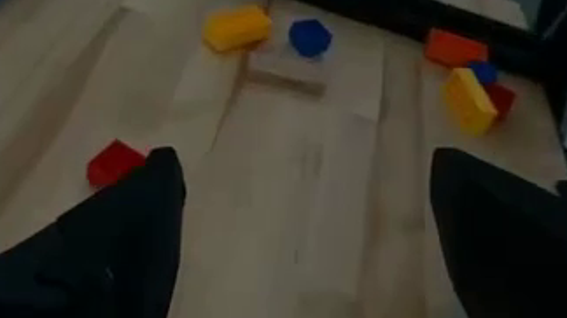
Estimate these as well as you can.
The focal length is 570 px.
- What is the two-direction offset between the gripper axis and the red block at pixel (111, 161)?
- It's 11.6 centimetres left and 13.4 centimetres down in the gripper's frame.
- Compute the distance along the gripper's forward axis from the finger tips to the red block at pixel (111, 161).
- 25.8 centimetres.
